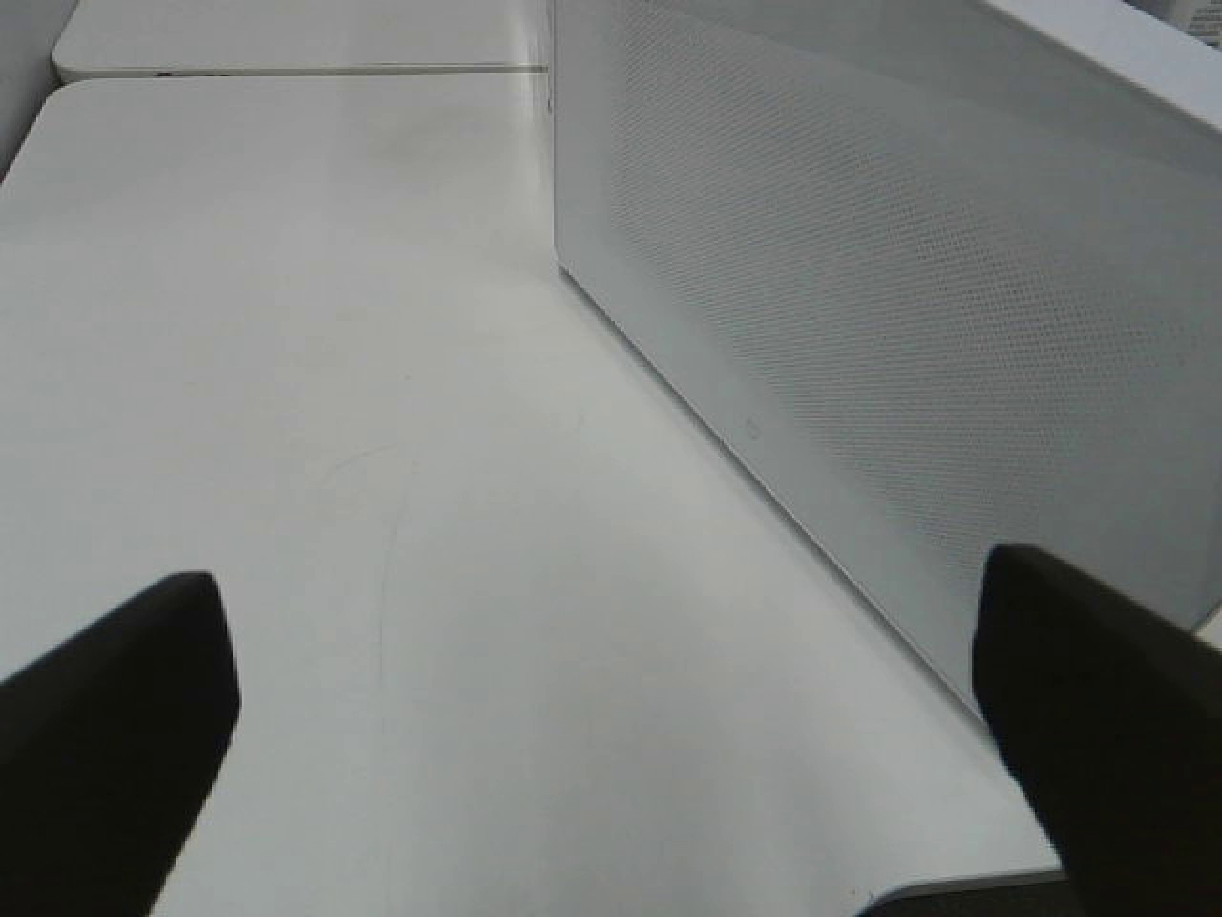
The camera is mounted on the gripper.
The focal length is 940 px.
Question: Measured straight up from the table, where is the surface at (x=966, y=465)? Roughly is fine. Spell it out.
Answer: Eleven centimetres

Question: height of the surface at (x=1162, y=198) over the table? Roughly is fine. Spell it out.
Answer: Twenty-three centimetres

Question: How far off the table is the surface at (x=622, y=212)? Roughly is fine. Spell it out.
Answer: Eight centimetres

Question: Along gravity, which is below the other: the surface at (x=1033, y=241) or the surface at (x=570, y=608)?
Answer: The surface at (x=570, y=608)

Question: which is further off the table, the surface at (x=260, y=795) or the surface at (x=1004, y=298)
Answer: The surface at (x=1004, y=298)

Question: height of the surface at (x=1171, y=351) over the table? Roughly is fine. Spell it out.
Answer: Twenty centimetres

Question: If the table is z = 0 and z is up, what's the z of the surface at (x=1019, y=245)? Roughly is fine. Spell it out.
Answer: Twenty centimetres

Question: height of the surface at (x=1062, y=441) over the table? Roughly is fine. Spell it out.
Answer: Fifteen centimetres

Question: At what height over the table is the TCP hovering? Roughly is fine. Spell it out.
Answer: Twenty-five centimetres

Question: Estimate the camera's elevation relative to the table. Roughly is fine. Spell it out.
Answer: Thirty-seven centimetres

